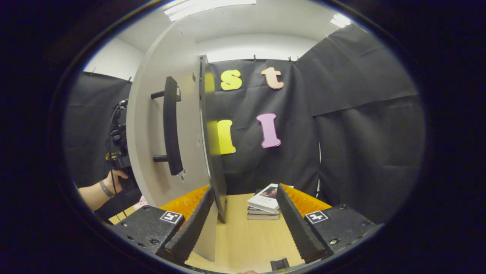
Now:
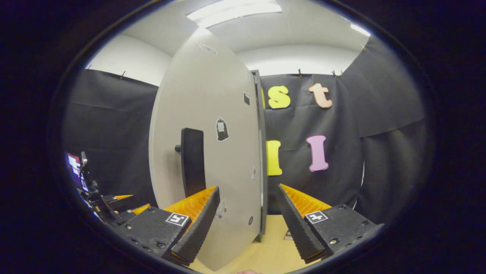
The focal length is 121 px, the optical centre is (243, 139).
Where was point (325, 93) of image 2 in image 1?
[277, 75]
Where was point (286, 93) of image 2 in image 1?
[238, 76]
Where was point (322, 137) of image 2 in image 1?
[272, 115]
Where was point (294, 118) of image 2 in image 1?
[245, 99]
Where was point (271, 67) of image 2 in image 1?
[227, 53]
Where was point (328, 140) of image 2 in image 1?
[279, 118]
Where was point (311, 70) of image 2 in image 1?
[267, 56]
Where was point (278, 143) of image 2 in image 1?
[230, 122]
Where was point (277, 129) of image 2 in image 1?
[228, 109]
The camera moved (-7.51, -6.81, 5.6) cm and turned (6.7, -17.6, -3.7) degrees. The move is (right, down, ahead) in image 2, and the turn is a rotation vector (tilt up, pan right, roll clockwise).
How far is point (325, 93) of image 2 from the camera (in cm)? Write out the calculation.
In image 1: (277, 75)
Lens distortion: too large to triangulate
Depth ≈ 79.0 cm
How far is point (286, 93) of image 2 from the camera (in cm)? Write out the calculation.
In image 1: (238, 76)
Lens distortion: too large to triangulate
Depth ≈ 93.7 cm
